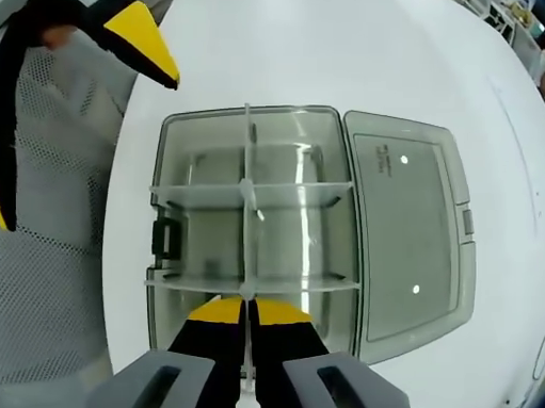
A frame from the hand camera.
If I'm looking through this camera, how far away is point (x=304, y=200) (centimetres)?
14.6

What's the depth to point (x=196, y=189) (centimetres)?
11.4

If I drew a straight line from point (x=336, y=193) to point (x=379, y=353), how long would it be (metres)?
0.107

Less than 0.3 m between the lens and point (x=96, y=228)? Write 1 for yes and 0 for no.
1

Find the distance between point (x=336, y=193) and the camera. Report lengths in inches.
5.1

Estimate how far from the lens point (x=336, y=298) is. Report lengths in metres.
0.142

